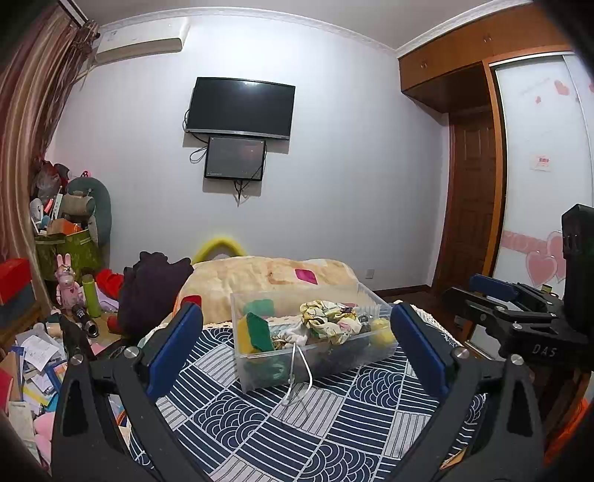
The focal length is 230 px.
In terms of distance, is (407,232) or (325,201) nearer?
(325,201)

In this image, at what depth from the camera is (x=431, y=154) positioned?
1.936 meters

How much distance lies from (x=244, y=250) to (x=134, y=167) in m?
1.045

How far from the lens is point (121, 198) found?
1.270m

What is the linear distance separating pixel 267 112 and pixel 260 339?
1.519 metres

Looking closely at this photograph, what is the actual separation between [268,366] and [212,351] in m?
0.133

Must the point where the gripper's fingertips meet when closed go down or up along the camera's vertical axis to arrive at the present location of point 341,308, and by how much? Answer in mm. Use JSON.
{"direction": "down", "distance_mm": 62}

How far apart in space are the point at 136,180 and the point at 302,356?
1.643 meters

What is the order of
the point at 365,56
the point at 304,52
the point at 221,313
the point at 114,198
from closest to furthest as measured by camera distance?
the point at 221,313 → the point at 114,198 → the point at 304,52 → the point at 365,56

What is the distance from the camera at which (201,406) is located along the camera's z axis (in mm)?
214

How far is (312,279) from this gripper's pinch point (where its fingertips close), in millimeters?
768

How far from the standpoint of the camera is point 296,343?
10.30 inches

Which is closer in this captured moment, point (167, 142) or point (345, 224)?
point (167, 142)

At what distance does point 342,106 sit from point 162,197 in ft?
5.010

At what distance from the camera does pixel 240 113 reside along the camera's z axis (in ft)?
4.396

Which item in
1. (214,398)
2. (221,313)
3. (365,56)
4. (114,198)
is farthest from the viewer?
(365,56)

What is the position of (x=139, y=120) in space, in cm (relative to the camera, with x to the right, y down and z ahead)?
(-113.6, -85.9, 118.4)

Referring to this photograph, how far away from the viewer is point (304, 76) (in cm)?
144.9

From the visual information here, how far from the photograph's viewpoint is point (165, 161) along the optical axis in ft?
4.351

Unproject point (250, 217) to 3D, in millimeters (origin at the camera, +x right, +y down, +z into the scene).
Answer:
(-336, -156, 1591)

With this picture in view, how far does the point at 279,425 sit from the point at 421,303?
2234 mm

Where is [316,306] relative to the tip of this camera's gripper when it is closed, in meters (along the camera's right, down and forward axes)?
(0.027, 0.060, 0.184)

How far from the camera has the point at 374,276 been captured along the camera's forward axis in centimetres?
202.5

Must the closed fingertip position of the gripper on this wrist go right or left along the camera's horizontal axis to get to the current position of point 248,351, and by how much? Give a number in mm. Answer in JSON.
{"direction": "left", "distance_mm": 58}

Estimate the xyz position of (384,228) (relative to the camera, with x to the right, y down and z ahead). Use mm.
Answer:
(770, -101, 1933)

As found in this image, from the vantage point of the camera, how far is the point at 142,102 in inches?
45.30
